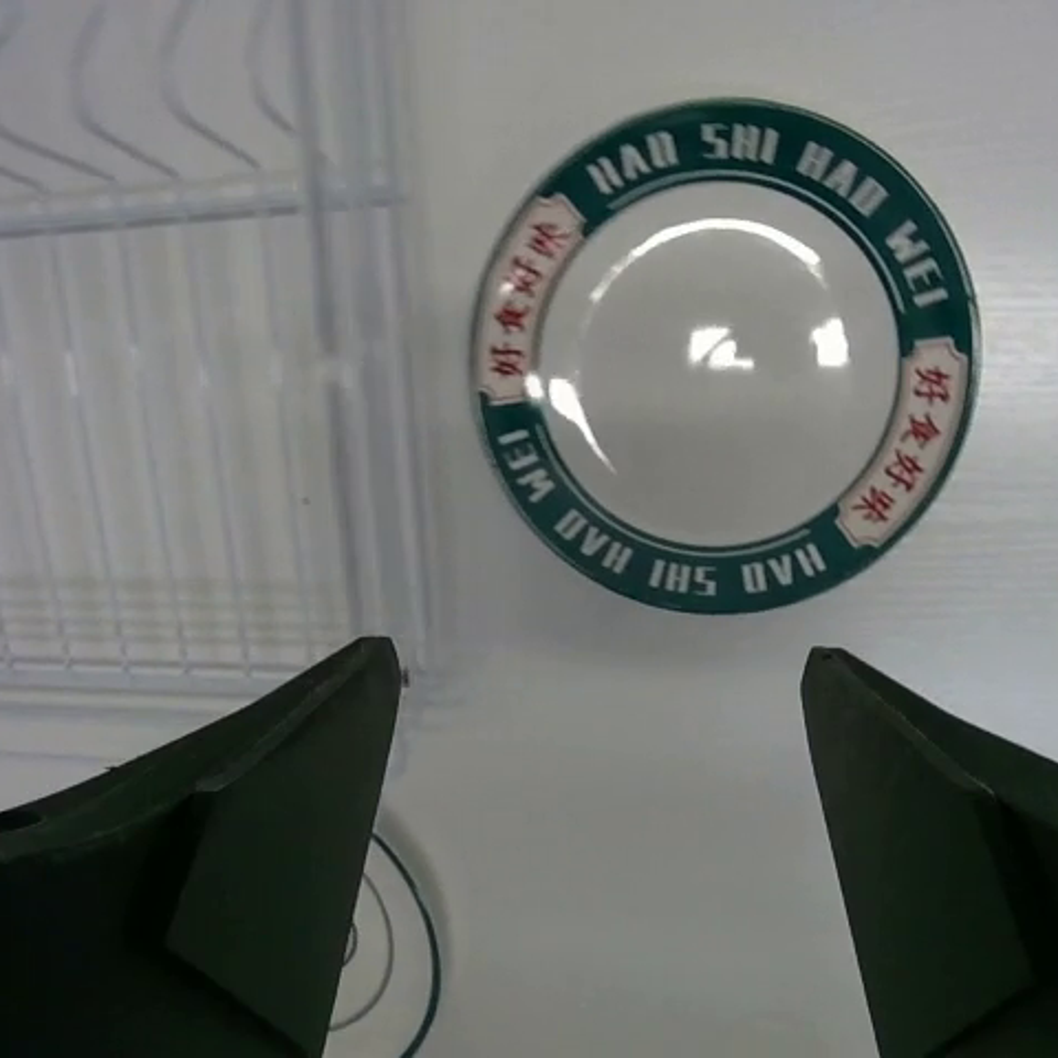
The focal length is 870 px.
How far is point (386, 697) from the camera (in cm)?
14.8
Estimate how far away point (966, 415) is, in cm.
30.2
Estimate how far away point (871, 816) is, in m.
0.11
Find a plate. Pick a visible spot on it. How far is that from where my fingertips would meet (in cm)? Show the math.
Where the fingertips would meet: pixel (592, 666), depth ≈ 14.9 cm
Plate: pixel (728, 329), depth ≈ 31.9 cm
Forward = object depth − fingertip depth = 31.9 − 14.9 = 17.0 cm
Right of the fingertips ≈ 4.7 cm
Down from the fingertips ≈ -9.9 cm
Total distance = √(forward² + right² + down²) = √(17.0² + 4.7² + (-9.9)²) = 20.2 cm
